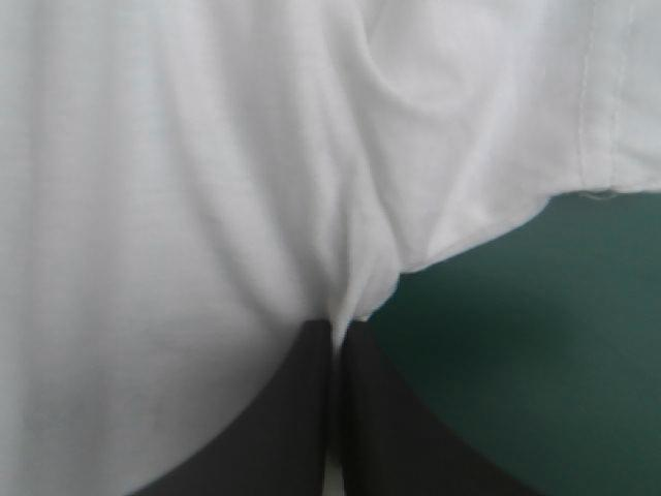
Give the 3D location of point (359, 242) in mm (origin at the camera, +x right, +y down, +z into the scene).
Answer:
(7, 4, 119)

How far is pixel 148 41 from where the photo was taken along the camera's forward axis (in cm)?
11.4

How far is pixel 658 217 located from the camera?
4.78 inches

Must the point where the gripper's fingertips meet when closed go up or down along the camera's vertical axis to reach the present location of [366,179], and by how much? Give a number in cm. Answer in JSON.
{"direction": "up", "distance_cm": 4.3}

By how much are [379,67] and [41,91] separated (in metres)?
0.075

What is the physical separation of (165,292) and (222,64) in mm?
54

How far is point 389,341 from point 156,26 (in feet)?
0.296

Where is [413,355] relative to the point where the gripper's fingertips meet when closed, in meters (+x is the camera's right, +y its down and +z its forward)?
(0.019, 0.000, 0.002)

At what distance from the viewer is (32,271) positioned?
0.117 m

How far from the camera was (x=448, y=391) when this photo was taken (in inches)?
4.92

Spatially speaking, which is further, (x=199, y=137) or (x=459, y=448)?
(x=199, y=137)

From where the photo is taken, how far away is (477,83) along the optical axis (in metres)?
0.121

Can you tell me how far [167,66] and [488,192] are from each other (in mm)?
80

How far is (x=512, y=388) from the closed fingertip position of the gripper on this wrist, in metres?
0.044

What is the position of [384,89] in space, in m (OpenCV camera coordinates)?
(0.013, -0.031, 0.118)

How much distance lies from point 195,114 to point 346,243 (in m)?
0.045

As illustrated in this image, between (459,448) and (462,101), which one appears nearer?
(459,448)

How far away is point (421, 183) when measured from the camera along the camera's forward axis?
0.394 ft

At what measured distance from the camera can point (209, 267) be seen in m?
0.120

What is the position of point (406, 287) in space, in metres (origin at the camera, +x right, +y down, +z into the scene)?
(0.019, 0.016, 0.124)

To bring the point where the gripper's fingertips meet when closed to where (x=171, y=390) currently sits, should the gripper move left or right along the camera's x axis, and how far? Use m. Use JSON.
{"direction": "left", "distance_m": 0.039}

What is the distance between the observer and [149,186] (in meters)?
0.117

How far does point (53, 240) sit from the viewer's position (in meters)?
0.116

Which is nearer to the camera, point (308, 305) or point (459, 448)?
point (459, 448)
